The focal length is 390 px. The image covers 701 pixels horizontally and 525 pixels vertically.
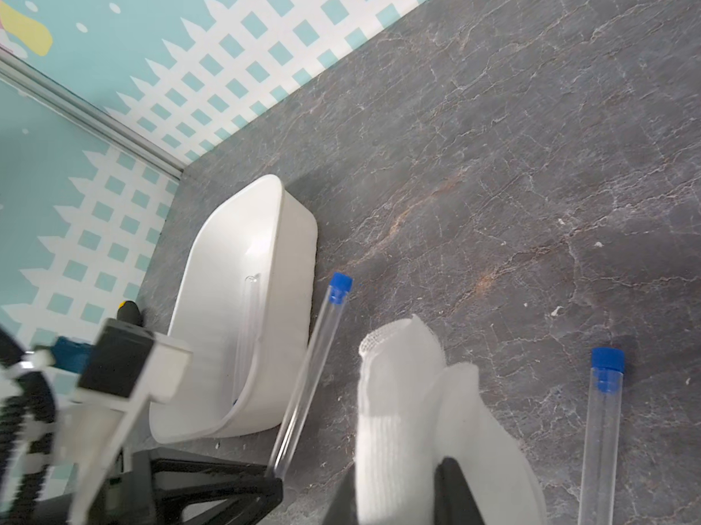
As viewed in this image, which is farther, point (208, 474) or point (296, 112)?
point (296, 112)

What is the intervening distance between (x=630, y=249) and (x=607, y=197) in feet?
0.129

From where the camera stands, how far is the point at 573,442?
0.645ft

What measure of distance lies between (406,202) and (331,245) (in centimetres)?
9.7

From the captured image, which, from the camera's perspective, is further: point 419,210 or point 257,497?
point 419,210

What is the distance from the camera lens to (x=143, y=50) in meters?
0.704

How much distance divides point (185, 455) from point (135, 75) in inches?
27.96

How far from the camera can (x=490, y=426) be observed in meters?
0.102

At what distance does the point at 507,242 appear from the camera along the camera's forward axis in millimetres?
274

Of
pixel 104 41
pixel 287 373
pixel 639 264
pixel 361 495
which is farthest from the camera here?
pixel 104 41

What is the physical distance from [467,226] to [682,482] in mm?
199

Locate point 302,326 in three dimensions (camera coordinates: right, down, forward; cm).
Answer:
(-4.2, 5.6, 37.1)

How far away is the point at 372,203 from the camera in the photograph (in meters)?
0.399

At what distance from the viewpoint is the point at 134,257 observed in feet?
2.819

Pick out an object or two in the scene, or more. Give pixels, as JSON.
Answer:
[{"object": "white knit cloth", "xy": [403, 371]}]

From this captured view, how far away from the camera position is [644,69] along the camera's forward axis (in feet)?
0.827

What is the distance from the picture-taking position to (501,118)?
324 millimetres

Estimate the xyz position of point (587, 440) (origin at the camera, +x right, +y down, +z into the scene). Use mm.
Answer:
(124, 87, 186)
